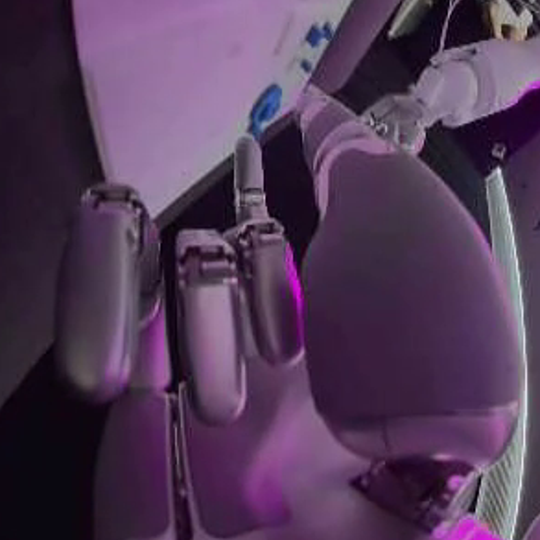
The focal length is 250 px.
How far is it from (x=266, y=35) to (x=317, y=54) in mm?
192

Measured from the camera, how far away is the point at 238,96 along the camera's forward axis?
267mm

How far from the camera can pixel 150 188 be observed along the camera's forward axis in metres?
0.256

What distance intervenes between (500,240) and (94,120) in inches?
129.42

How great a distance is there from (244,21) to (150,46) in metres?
0.093

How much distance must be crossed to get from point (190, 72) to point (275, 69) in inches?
6.20

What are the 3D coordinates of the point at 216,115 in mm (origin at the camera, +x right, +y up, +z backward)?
(-65, 139, -258)

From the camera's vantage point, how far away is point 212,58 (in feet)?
0.588

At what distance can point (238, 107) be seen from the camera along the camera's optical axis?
0.942 feet

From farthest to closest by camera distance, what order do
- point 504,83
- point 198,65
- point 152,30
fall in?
point 504,83 > point 198,65 > point 152,30

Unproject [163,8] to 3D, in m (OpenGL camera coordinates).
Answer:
(-0.071, 0.121, -0.108)

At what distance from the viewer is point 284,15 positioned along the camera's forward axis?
0.660ft

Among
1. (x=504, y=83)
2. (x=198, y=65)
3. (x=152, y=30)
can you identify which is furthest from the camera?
(x=504, y=83)

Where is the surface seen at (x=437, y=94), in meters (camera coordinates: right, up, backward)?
(0.271, 0.219, -0.295)

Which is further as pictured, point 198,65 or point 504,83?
point 504,83

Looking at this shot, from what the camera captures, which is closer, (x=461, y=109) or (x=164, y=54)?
(x=164, y=54)

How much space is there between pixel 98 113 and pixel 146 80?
39 millimetres

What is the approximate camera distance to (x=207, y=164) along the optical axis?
1.126 ft

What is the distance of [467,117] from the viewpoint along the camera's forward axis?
0.297m

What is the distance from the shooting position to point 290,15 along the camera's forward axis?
207 millimetres

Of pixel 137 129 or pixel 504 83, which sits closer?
pixel 137 129

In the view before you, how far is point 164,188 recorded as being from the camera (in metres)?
0.288

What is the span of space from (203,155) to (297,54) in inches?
7.02
